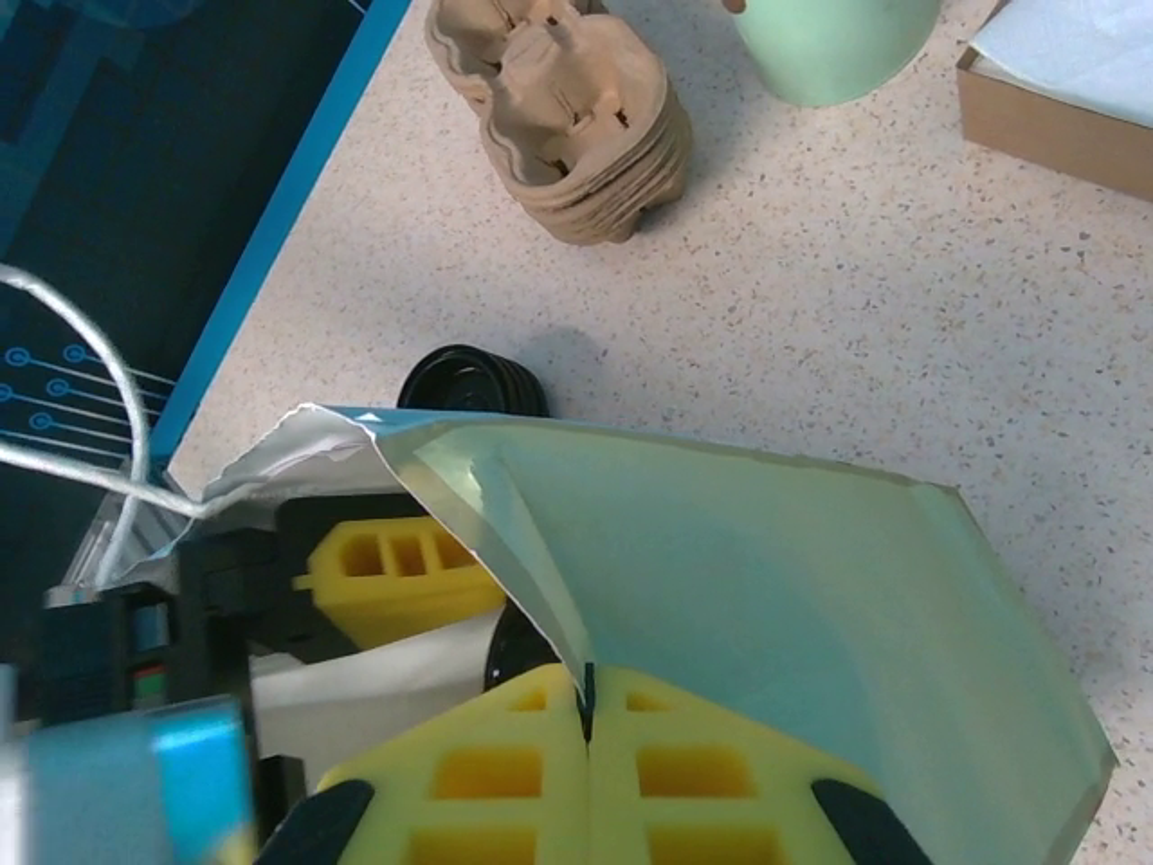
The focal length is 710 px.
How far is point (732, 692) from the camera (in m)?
0.114
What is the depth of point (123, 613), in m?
0.142
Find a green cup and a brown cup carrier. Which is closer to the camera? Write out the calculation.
Green cup: at (822, 53), depth ≈ 37.4 cm
Brown cup carrier: at (586, 130), depth ≈ 43.2 cm
Compare the depths: 37.4 < 43.2
Closer to the camera: green cup
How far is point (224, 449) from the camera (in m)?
0.646
